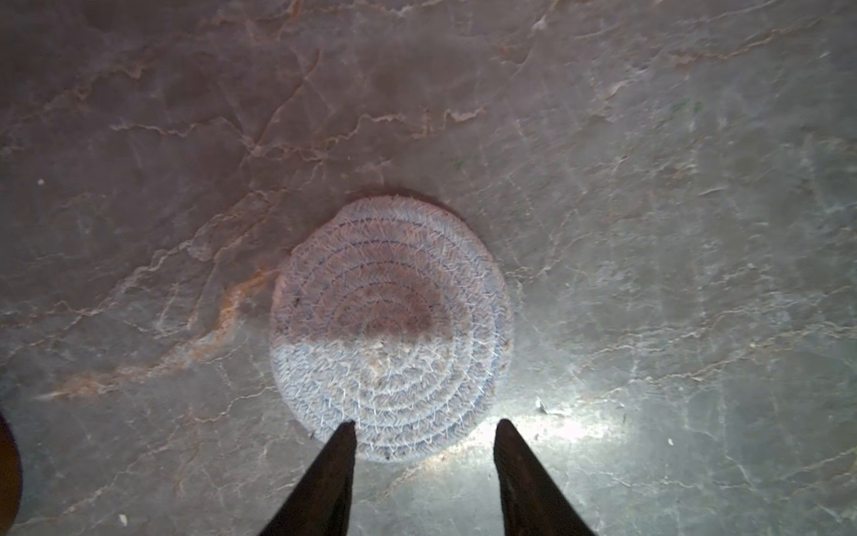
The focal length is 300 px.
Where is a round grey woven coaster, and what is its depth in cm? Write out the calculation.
Location: (391, 324)
Endpoints: (275, 284), (504, 371)
Size in pixels = sqrt((504 - 275)^2 + (371 - 284)^2) = 245 px
Actual size ≈ 10.6 cm
Distance from the camera = focal length * actual size / size in pixels = 300 * 10.6 / 245 = 13.0 cm
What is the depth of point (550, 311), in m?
0.13
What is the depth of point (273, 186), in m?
0.12
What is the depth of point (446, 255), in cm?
12.9
